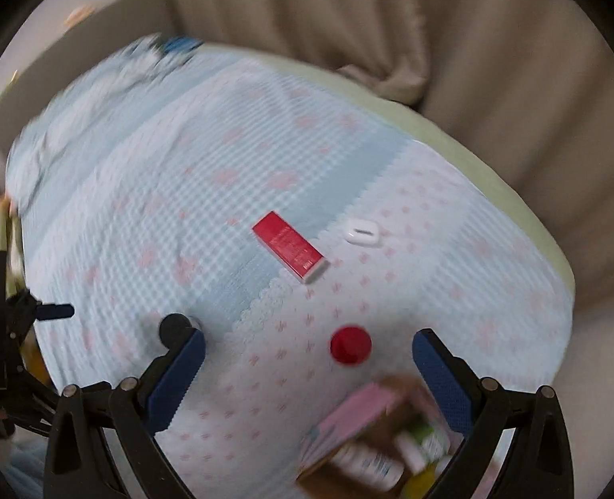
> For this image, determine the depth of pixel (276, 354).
29.9 cm
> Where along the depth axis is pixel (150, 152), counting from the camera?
43.7 cm
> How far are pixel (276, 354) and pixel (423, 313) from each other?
21.4 cm
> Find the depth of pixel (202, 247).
35.6 cm
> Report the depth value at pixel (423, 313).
31.2 cm
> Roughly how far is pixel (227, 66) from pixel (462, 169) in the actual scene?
70.4 cm
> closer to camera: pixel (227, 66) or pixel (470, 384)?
pixel (470, 384)
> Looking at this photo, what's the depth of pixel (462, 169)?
41.3 cm
